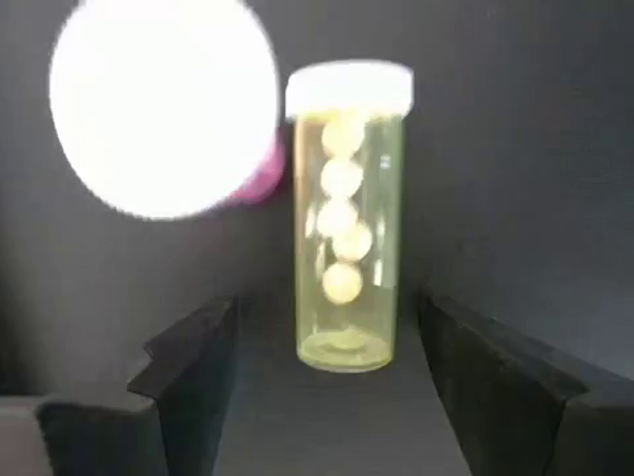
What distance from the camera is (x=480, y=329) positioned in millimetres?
83

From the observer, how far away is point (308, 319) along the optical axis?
9.7 cm

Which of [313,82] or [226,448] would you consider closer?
[313,82]

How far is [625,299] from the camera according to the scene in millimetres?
115

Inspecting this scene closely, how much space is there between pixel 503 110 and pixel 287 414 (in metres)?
0.097

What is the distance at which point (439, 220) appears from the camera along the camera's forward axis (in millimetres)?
113

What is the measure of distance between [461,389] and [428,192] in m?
0.049

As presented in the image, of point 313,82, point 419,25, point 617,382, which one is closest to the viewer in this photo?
point 617,382

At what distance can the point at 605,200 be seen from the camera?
113 millimetres

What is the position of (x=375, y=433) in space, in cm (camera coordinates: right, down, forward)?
(1.6, 5.2, 11.5)

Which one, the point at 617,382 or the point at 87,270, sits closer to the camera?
the point at 617,382

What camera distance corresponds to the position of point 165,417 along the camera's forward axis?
0.060m

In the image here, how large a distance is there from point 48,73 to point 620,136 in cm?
14.9

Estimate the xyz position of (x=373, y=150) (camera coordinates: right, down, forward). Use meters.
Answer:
(0.012, -0.019, 0.092)

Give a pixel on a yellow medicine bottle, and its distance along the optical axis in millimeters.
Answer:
(350, 217), 93 millimeters

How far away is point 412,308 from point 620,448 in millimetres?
65

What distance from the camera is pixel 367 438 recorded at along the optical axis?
0.378ft

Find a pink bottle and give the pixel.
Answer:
(262, 173)

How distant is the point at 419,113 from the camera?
0.111 metres
